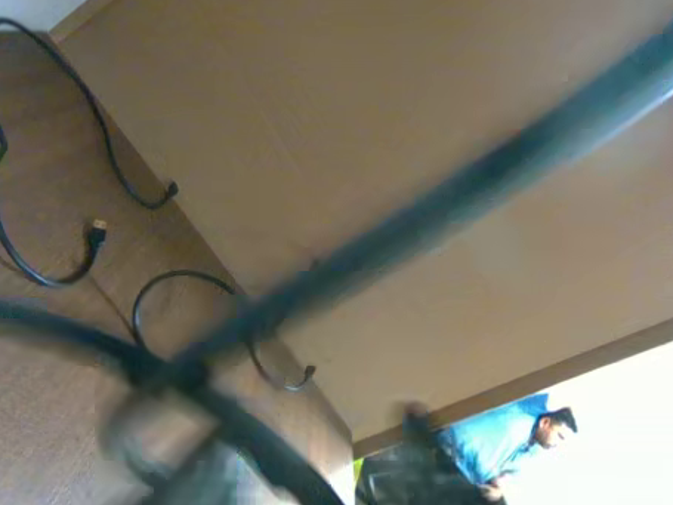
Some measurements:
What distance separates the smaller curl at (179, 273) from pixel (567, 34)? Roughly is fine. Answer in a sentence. Measured in 3D, the distance from the smaller curl at (179, 273) to pixel (567, 34) is 0.59 metres.
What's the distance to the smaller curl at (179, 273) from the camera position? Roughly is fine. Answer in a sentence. The camera's distance to the smaller curl at (179, 273) comes out to 0.63 metres.
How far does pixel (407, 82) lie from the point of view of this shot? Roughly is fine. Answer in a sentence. The range from the camera to pixel (407, 82) is 0.65 metres.
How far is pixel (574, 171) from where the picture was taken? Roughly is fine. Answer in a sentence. As far as I can tell, pixel (574, 171) is 0.68 metres from the camera.
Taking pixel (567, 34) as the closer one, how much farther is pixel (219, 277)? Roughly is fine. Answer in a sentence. Seen from the camera, pixel (219, 277) lies further off than pixel (567, 34) by about 0.11 metres.
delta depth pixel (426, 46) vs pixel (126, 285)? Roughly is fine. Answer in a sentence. Along the depth axis, pixel (426, 46) lies beyond pixel (126, 285) by 0.11 metres.
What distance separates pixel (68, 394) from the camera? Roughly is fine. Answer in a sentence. Pixel (68, 394) has a depth from the camera of 0.39 metres.
